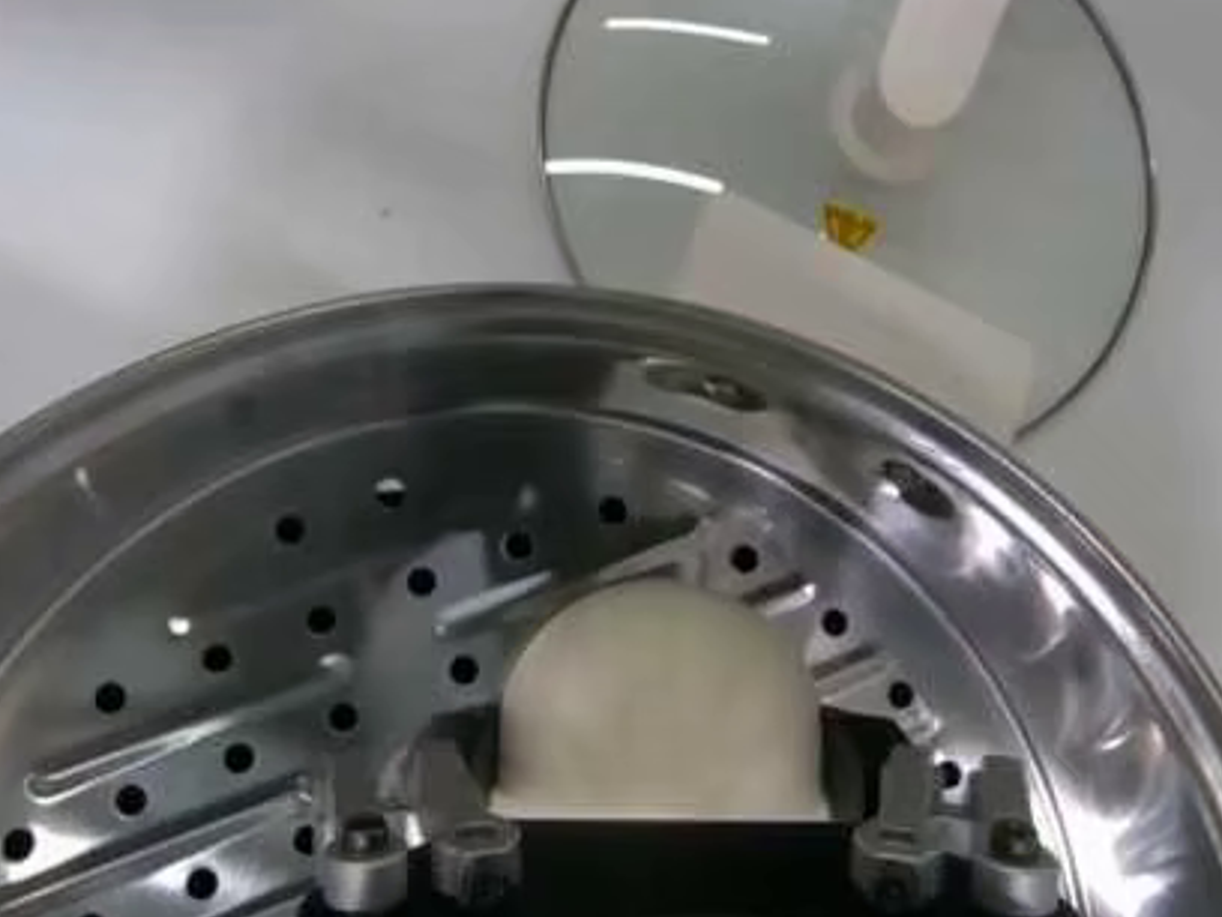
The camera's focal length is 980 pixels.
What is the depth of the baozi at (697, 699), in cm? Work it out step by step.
True size ≈ 7.6 cm
Edges: (501, 699), (819, 699)
Apparent size = 819 - 501 = 318 px
Distance from the camera = focal length · true size / apparent size = 980 · 7.6 / 318 = 23.4 cm
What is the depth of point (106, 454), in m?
0.167
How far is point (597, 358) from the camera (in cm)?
18.6
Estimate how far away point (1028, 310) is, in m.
0.433
